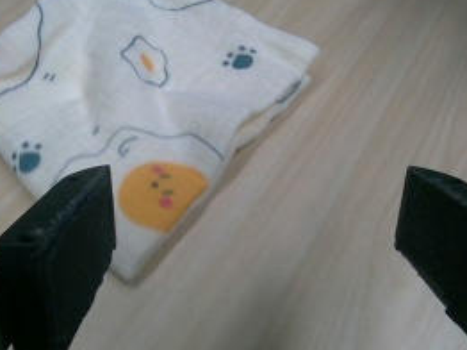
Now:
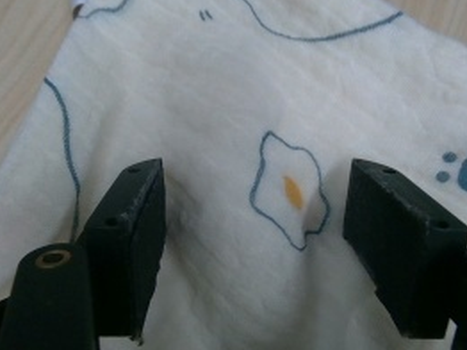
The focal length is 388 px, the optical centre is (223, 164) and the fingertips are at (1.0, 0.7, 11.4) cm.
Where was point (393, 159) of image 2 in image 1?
[203, 56]
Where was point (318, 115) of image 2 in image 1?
[171, 37]
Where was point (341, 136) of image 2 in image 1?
[181, 46]
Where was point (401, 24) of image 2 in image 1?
[215, 2]
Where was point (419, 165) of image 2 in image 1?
[215, 58]
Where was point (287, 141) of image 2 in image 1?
[151, 44]
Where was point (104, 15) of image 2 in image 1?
out of view
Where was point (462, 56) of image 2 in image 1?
[240, 14]
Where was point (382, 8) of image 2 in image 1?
out of view
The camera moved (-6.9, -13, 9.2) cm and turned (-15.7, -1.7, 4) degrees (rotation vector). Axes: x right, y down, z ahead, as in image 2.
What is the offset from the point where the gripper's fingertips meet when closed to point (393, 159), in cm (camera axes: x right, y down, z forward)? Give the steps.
In image 1: (203, 56)
Lens distortion: small
Without the rotation = (203, 56) rotated by (15.7, 1.7, -4) degrees = (200, -70)
Disparity in y = -70 − 159 = -229 px
Pixels from centre = -70 − 164 = -234 px
Depth = (focal length × move down − pixels from centre × move ahead) / disparity = (388 × (-13) − (-234) × 9.2) / (-229) = (-5044 − (-2152.8)) / (-229) = -2891.2 / (-229) = 12.6 cm
Right of the camera = (x − centre x) × depth / focal length = (393 − 223) × 12.6 / 388 = 5.5 cm
Down from the camera = (y − centre y) × depth / focal length = (159 − 164) × 12.6 / 388 = -0.2 cm
From the fingertips = (right, down, depth) − fingertips = (5.5, -0.2, 12.6) − (1.0, 0.7, 11.4) = (4.5, -0.9, 1.2) cm
Between the fingers? maybe
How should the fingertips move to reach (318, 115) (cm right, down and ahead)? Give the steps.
In image 1: (171, 37)
Lens distortion: small
Without the rotation = (171, 37) rotated by (15.7, 1.7, -4) degrees = (162, -91)
Disparity in y = -91 − 115 = -206 px
Pixels from centre = -91 − 164 = -255 px
Depth = (focal length × move down − pixels from centre × move ahead) / disparity = (388 × (-13) − (-255) × 9.2) / (-206) = (-5044 − (-2346)) / (-206) = -2698 / (-206) = 13.1 cm
Right of the camera = (x − centre x) × depth / focal length = (318 − 223) × 13.1 / 388 = 3.2 cm
Down from the camera = (y − centre y) × depth / focal length = (115 − 164) × 13.1 / 388 = -1.7 cm
From the fingertips = (right, down, depth) − fingertips = (3.2, -1.7, 13.1) − (1.0, 0.7, 11.4) = (2.2, -2.4, 1.7) cm
Between the fingers? no
